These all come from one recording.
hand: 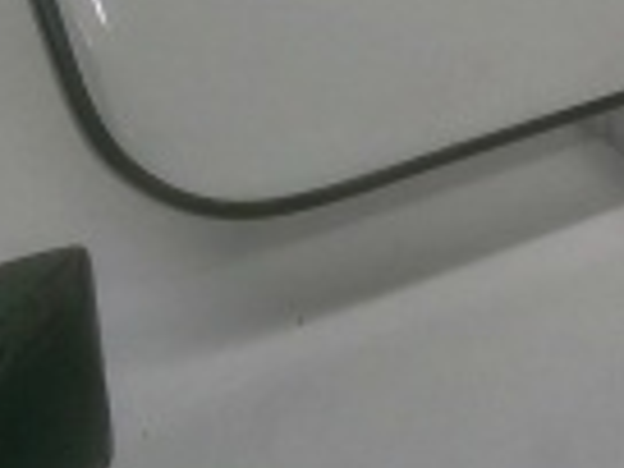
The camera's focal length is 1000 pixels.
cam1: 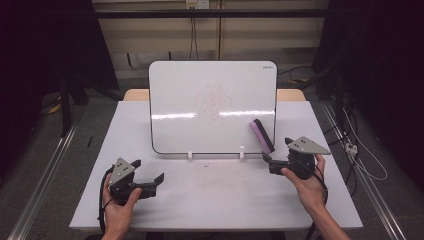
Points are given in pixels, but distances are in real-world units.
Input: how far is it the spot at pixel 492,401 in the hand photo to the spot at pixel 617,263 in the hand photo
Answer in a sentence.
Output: Between the spot at pixel 492,401 in the hand photo and the spot at pixel 617,263 in the hand photo, the distance is 5 centimetres.
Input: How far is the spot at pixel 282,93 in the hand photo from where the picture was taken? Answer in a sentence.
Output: The spot at pixel 282,93 in the hand photo appears at a camera distance of 18 centimetres.
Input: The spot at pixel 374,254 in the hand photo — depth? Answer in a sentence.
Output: Seen from the camera, the spot at pixel 374,254 in the hand photo lies at a depth of 21 centimetres.
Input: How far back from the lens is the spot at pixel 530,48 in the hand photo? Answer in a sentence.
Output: The scene depth at the spot at pixel 530,48 in the hand photo is 20 centimetres.
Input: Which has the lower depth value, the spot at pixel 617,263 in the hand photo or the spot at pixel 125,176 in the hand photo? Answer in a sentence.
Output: Comparing the spot at pixel 617,263 in the hand photo and the spot at pixel 125,176 in the hand photo, the smaller distance from the camera belongs to the spot at pixel 125,176 in the hand photo.
